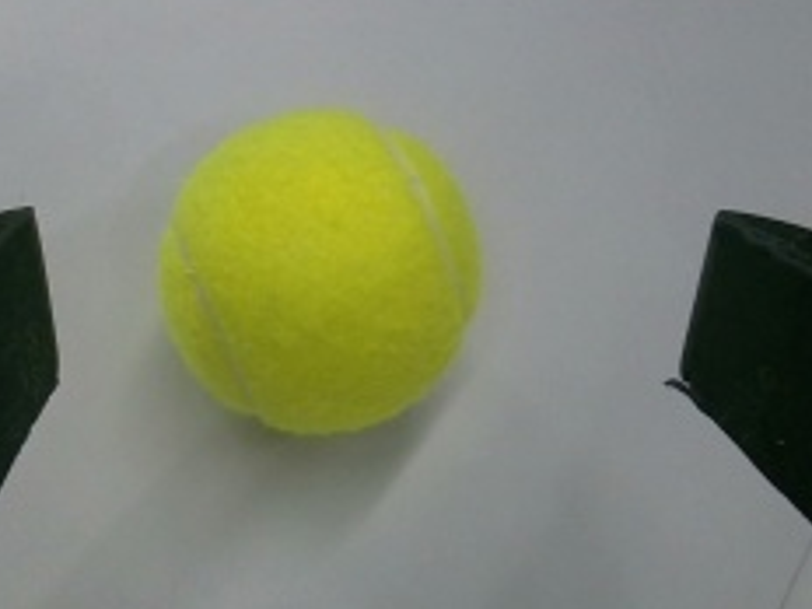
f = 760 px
**Question:** Tell me if the yellow-green tennis ball @ x=320, y=239 would slide into a 3 centimetres opening without touching the sides.
**Answer:** No.

